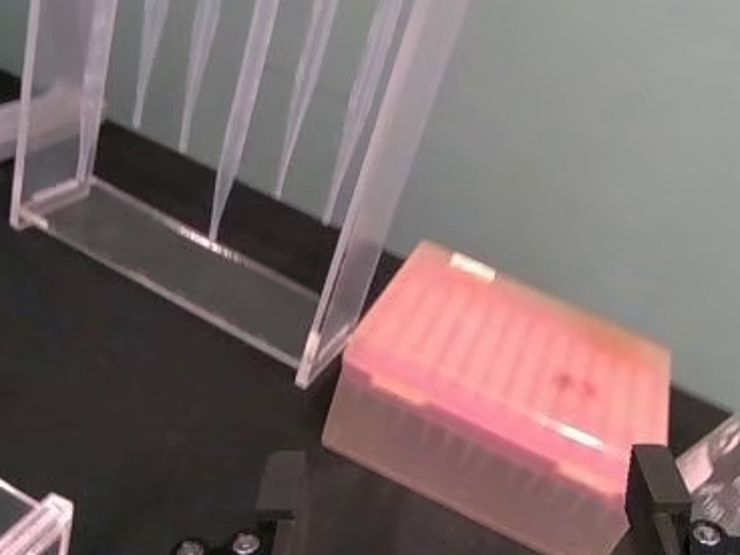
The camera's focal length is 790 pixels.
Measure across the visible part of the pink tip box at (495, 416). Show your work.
Real span ≈ 9.3 cm
Opposite edges: (452, 509), (552, 299)
Apparent span = √((552 − 452)² + (509 − 299)²) = 233 px
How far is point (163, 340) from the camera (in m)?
0.320
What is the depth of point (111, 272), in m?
0.345
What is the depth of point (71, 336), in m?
0.305
